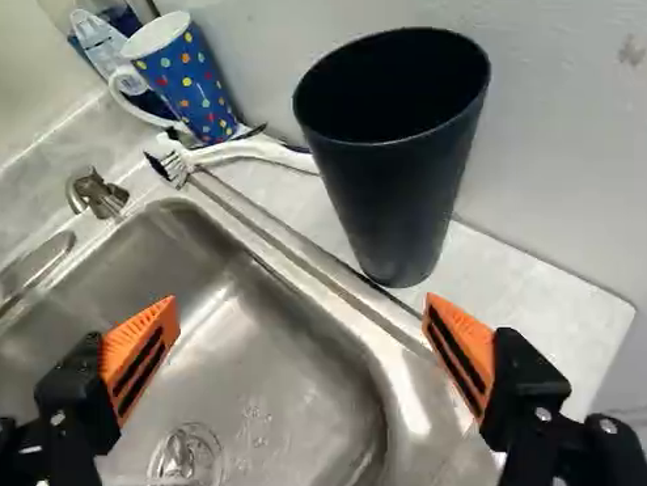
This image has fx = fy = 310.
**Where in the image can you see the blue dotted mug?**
(181, 75)

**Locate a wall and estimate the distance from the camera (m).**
(574, 75), 0.152 m

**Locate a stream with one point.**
not visible

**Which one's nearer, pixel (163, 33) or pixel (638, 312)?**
pixel (638, 312)

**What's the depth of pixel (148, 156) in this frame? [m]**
about 0.377 m

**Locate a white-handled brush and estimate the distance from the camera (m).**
(246, 149), 0.378 m

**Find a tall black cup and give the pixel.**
(396, 167)

